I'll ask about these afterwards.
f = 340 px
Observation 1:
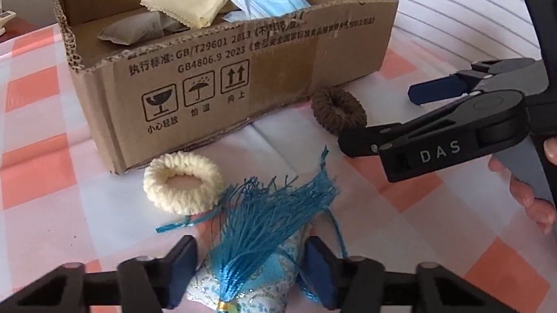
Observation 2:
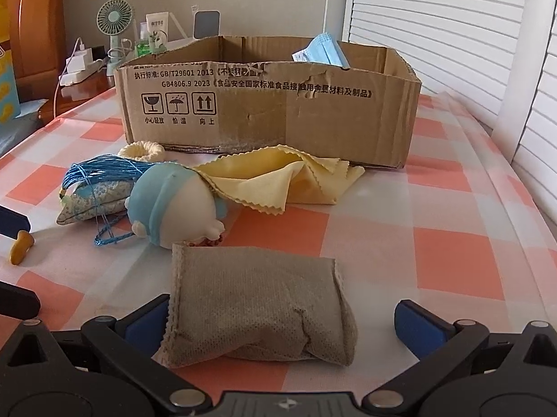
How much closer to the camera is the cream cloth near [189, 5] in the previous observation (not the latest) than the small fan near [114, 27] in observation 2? 0.374 metres
